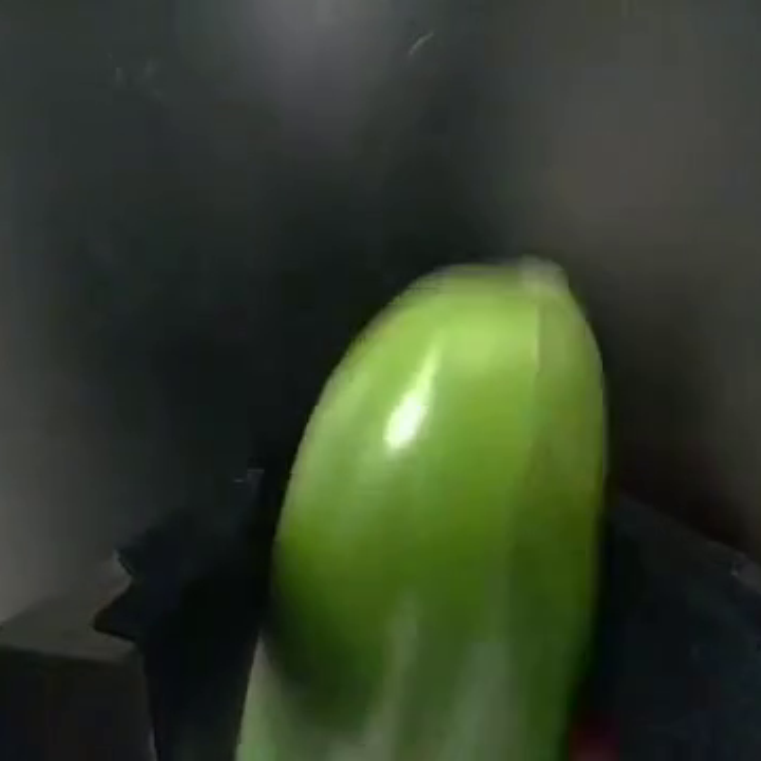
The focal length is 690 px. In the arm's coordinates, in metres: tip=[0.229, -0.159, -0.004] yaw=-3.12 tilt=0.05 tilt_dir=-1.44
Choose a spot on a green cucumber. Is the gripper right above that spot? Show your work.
Green cucumber: at (444, 508)
Going straight down, the gripper lands at: (416, 505)
Gap right in the image ≈ 0.000 m
Gap up in the image ≈ 0.014 m
Image right, in the arm's axes = (cos(yaw), sin(yaw)) = (cos(-3.12), sin(-3.12)) = (-1.000, -0.022)
Image up, in the arm's axes = (-sin(yaw), cos(yaw)) = (0.022, -1.000)
Move = gap right * image right + gap up * image up = 0.000 * (-1.000, -0.022) + 0.014 * (0.022, -1.000) = (0.000, -0.014) m
Target = tip + move = (0.229, -0.159) + (0.000, -0.014) = (0.229, -0.173) m
Distance to move = sqrt(0.000^2 + (-0.014)^2) = 0.014 m
Lined up (within 0.02 m)? 0.014 < 0.02, so yes
